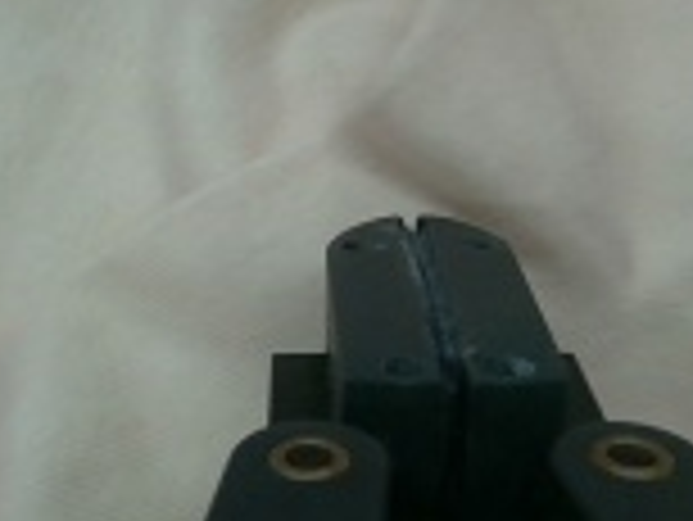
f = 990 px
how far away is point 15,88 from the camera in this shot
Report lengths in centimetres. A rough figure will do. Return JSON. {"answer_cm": 13}
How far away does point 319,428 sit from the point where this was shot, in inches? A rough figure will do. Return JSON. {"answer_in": 3}
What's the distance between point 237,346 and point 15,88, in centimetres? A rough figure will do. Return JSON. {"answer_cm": 6}
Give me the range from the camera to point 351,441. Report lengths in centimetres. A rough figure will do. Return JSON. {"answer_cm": 7}
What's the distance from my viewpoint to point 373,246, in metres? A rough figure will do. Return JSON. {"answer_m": 0.10}
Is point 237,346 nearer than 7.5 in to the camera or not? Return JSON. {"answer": true}
